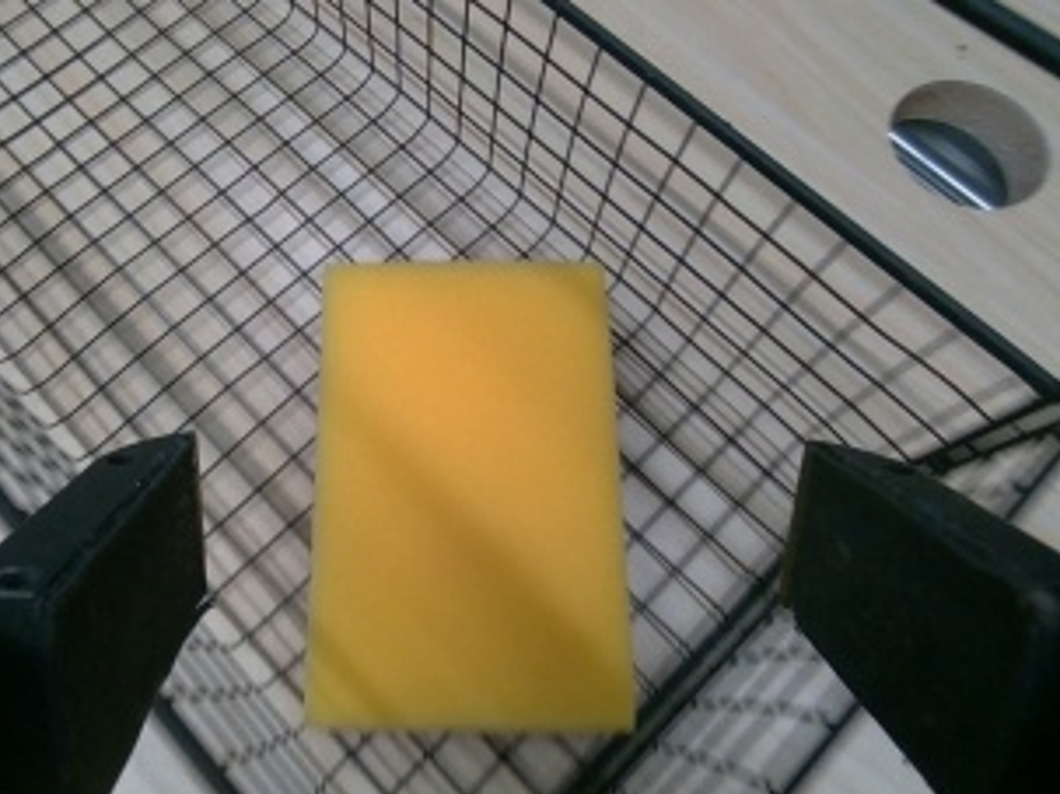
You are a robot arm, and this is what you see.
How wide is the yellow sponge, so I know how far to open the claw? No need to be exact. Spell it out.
Sixty-seven millimetres
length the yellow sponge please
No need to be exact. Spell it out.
One hundred six millimetres
